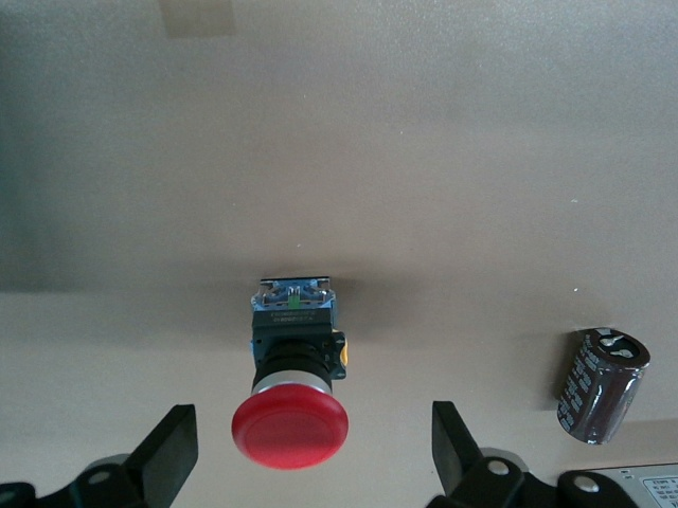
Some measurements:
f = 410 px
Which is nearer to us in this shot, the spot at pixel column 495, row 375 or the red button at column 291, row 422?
the red button at column 291, row 422
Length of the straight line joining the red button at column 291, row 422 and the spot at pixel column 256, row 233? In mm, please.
~84 millimetres
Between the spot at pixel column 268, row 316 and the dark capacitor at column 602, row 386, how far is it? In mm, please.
~173 millimetres
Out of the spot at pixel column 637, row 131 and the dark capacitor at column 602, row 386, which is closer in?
the spot at pixel column 637, row 131
